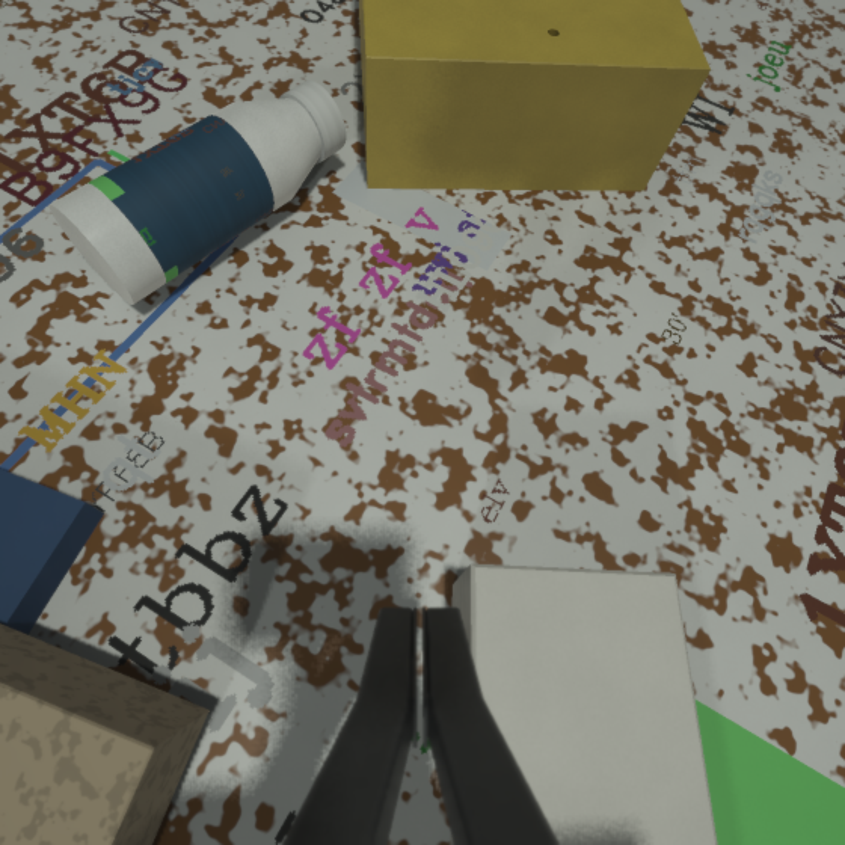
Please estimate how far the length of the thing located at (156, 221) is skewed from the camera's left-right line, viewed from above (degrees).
47 deg

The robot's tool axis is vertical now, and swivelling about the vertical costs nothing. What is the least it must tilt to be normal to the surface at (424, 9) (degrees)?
0 deg

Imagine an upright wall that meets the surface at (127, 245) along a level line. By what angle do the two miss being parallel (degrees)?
38 deg

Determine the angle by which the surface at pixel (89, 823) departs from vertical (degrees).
80 deg

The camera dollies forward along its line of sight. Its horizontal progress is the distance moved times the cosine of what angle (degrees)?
65 deg

